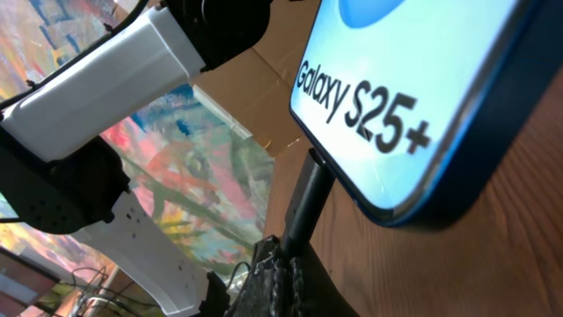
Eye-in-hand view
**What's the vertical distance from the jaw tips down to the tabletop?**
312 millimetres

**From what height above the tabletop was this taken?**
372 millimetres

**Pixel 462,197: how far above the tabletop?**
335 millimetres

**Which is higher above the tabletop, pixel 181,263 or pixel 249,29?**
Pixel 249,29

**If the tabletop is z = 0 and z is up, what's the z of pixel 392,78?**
346 millimetres

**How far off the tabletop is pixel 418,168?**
341 millimetres

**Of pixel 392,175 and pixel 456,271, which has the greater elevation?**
Pixel 392,175

